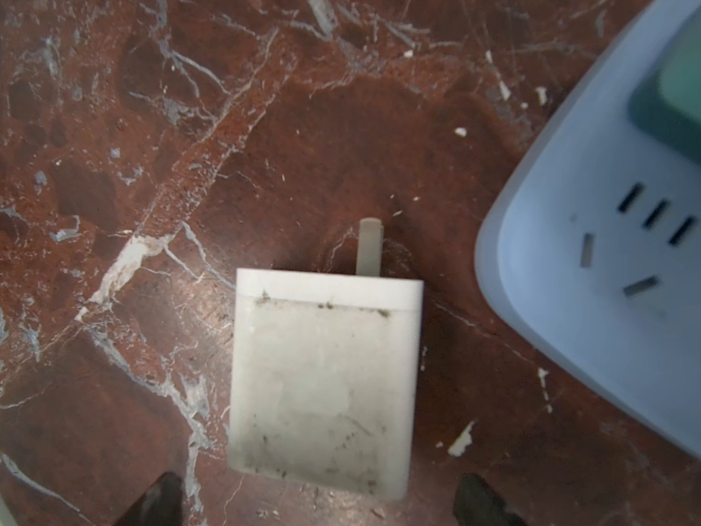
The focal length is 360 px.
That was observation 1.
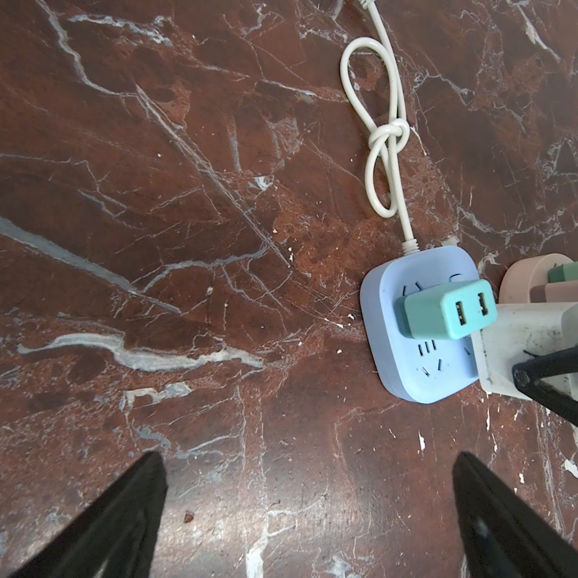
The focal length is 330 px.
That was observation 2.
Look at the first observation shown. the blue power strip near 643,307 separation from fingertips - 0.091 m
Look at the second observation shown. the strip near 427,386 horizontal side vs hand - right
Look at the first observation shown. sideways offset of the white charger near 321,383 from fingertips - 0.003 m to the right
